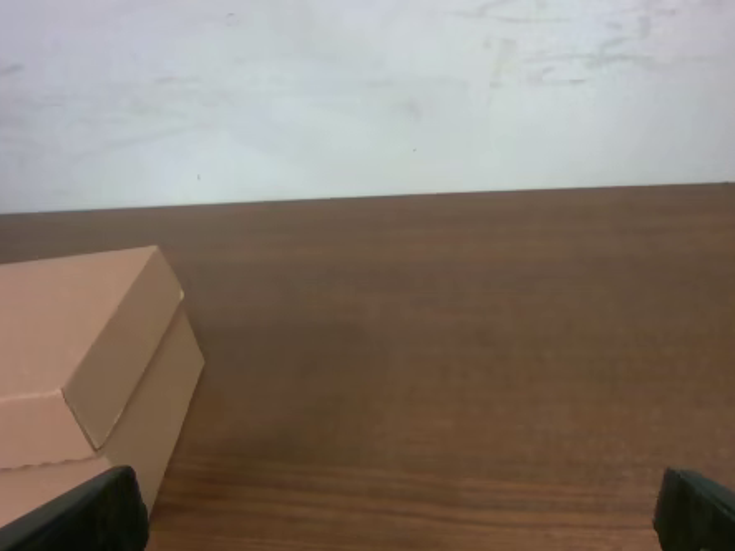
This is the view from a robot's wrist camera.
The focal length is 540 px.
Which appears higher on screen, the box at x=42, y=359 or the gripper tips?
The box at x=42, y=359.
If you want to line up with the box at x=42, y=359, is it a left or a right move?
Left.
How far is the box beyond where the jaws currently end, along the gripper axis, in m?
0.142m.
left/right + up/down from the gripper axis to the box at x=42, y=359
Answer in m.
Left by 0.171m and down by 0.059m.
